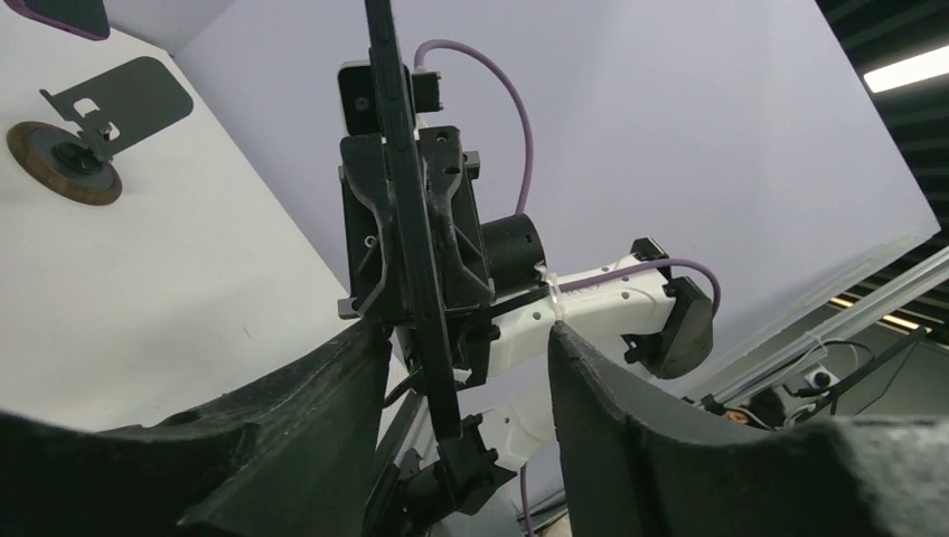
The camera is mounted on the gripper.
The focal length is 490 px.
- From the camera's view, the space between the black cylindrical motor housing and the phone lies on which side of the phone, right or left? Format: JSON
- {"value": "right"}
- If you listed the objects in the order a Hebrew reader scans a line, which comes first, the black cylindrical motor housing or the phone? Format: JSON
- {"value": "the black cylindrical motor housing"}
